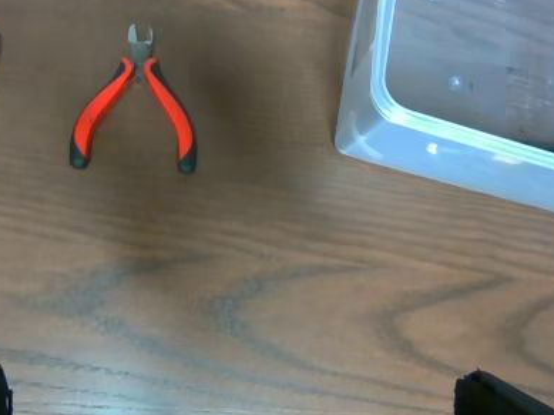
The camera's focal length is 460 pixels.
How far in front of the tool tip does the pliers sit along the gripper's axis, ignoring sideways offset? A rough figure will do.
26 centimetres
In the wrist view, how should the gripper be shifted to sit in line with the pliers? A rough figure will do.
left by 7 centimetres, then up by 3 centimetres
